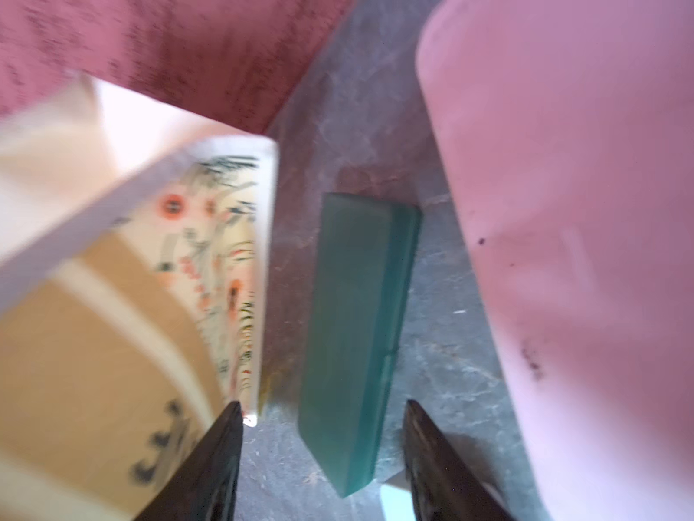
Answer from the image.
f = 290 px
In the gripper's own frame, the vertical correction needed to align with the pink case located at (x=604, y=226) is 0.056 metres up.
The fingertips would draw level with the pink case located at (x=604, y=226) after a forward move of 0.019 metres.
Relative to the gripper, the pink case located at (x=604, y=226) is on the right.
